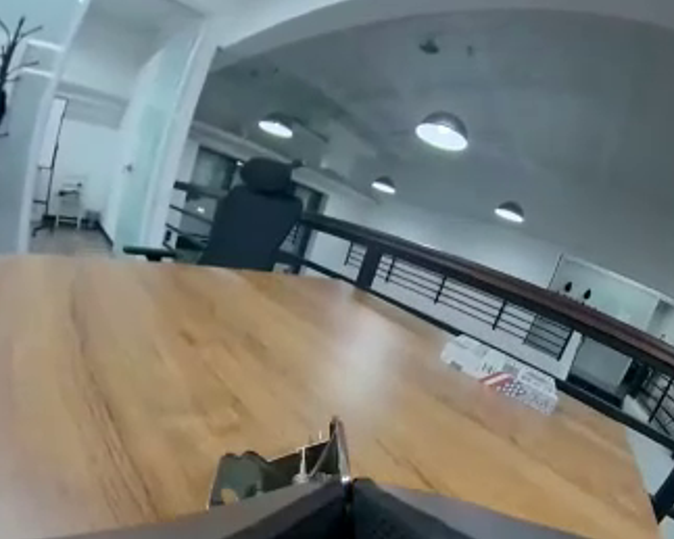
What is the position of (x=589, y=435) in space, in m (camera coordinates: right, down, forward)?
(0.523, 0.321, 0.484)

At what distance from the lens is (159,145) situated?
8.845 ft

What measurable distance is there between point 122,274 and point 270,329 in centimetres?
33.4

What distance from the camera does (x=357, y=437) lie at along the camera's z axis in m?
0.313

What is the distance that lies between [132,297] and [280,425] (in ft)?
1.219

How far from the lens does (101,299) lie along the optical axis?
44.7 centimetres

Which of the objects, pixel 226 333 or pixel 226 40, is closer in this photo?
pixel 226 333

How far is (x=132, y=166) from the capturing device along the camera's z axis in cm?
330.4

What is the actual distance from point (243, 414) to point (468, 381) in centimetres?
47.3

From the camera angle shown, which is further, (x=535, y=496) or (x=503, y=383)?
(x=503, y=383)

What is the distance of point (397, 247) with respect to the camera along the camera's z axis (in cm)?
128.1

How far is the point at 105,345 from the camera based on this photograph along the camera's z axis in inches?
13.12

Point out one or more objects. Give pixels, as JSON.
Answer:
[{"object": "clip", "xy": [282, 466]}]

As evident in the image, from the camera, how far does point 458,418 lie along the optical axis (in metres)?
0.421

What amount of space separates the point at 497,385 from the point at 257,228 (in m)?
1.224

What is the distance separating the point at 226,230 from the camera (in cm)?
159.2

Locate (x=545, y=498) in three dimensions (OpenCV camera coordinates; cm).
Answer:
(25.4, 26.6, 27.5)

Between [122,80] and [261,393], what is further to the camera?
[122,80]
